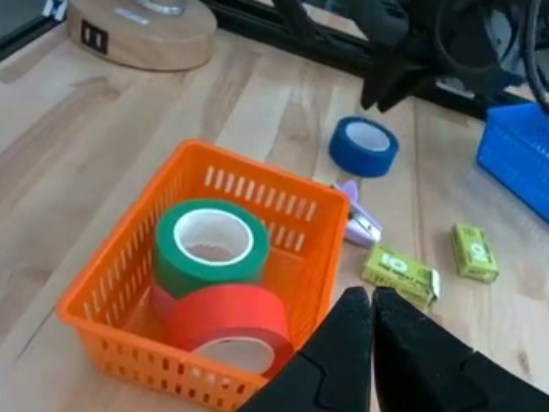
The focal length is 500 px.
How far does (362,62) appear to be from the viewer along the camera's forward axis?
0.594m

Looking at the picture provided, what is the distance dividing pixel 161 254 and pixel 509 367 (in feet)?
0.781

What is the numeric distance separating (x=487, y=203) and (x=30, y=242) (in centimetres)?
38.0

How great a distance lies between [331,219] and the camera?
0.326m

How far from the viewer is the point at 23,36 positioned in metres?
0.482

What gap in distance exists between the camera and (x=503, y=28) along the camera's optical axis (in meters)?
0.356

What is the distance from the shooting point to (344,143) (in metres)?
0.441

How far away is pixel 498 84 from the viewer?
370mm

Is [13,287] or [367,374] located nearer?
[367,374]

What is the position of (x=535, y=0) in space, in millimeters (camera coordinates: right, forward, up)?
(160, 296, 126)

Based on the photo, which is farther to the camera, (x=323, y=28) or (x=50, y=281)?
(x=323, y=28)

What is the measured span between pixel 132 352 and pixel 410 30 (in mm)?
303

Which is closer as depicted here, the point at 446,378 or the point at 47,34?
the point at 446,378

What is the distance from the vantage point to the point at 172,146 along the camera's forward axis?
414mm

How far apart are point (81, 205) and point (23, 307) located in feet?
0.277

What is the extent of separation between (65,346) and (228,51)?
1.269 ft

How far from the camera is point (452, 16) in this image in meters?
0.365

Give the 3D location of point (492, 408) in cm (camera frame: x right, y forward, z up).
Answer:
(2.6, 5.7, -2.4)

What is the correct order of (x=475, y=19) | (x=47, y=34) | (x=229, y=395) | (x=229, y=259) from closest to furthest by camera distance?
(x=229, y=395) → (x=229, y=259) → (x=475, y=19) → (x=47, y=34)

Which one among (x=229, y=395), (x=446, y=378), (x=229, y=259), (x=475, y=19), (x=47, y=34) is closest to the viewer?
(x=446, y=378)

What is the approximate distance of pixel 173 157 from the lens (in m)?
0.310

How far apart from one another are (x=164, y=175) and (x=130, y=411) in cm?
12.6

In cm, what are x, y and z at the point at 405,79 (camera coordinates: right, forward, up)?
(11.4, 43.0, 10.9)
